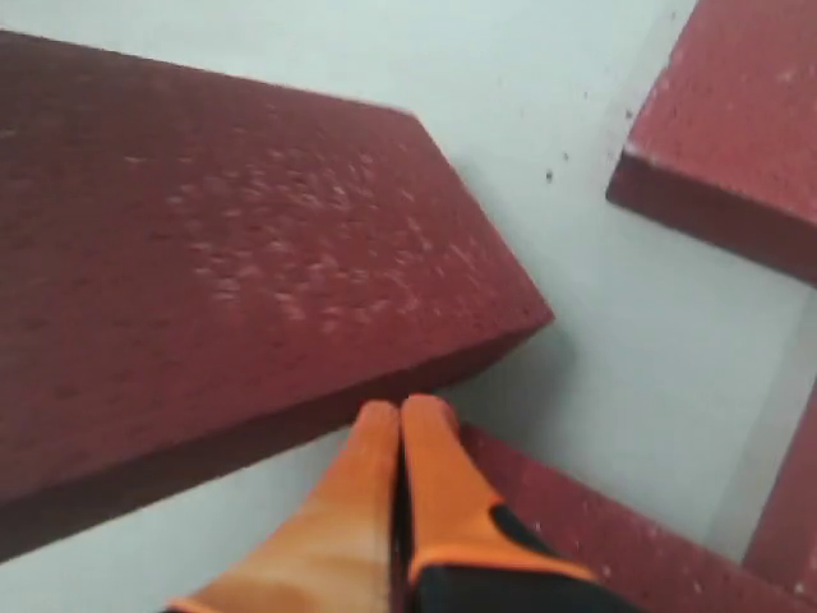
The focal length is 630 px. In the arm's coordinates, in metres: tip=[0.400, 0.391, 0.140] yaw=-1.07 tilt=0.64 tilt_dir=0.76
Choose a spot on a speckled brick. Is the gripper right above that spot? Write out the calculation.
Speckled brick: pixel (719, 162)
Where the gripper would land: (462, 447)
Error right in the image ~ 0.101 m
Error up in the image ~ 0.105 m
Image right, in the arm's axes = (cos(yaw), sin(yaw)) = (cos(-1.07), sin(-1.07)) = (0.480, -0.877)
Image up, in the arm's axes = (-sin(yaw), cos(yaw)) = (0.877, 0.480)
Move = error right * image right + error up * image up = 0.101 * (0.480, -0.877) + 0.105 * (0.877, 0.480) = (0.141, -0.038) m
Target = tip + move = (0.400, 0.391) + (0.141, -0.038) = (0.541, 0.353) m
Length of the move = sqrt(0.141**2 + (-0.038)**2) = 0.146 m
Lined up (within 0.02 m)? 0.146 >= 0.02, so no
